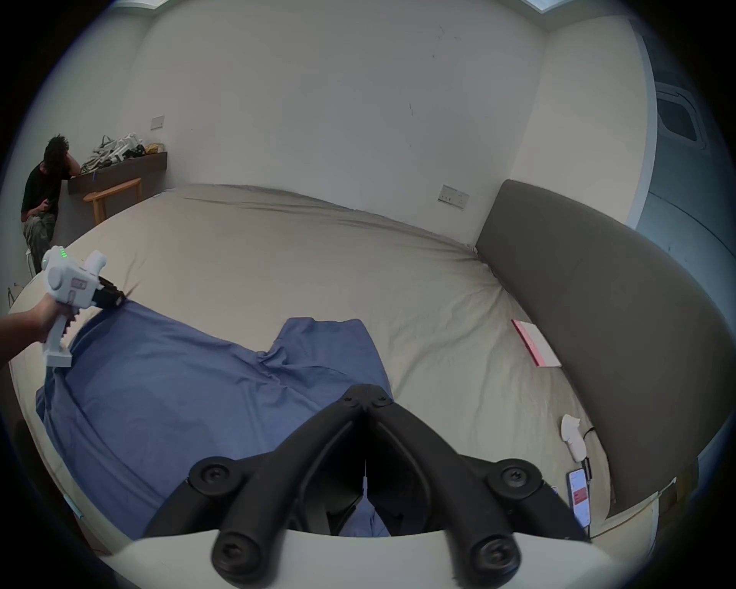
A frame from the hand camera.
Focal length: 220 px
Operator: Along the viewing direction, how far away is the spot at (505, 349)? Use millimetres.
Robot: 521
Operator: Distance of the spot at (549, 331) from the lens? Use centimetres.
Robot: 60.2
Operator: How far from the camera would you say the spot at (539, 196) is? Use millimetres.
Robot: 721
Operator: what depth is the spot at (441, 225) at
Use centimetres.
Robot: 122.6
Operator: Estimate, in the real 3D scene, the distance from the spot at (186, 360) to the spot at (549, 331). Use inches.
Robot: 39.8
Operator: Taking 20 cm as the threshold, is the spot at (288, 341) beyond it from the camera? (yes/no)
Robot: Yes.
